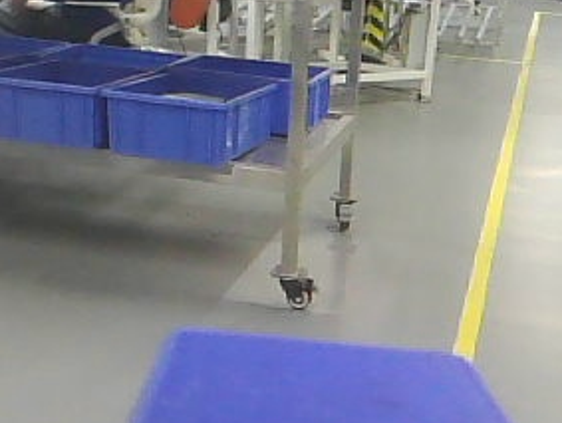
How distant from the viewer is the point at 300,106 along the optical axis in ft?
7.999

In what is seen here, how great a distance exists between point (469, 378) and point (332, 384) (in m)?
0.016

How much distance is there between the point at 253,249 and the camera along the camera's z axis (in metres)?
3.007

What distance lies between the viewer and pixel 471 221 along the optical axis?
322.7cm

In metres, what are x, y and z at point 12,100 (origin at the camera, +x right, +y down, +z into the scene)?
(-0.685, -0.284, 2.564)

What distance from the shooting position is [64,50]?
3009 mm

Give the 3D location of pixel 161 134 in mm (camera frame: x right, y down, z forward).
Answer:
(-297, -194, 2479)

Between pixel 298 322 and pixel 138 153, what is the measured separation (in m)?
0.597

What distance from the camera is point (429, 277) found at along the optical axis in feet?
9.196

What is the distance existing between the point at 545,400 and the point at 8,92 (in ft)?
5.010

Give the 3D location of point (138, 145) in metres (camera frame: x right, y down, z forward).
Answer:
(-0.362, -0.167, 2.519)

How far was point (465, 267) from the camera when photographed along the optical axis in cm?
286.4

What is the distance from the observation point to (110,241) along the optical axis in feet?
10.037

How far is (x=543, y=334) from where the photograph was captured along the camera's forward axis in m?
2.463

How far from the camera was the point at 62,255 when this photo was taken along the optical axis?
9.626ft
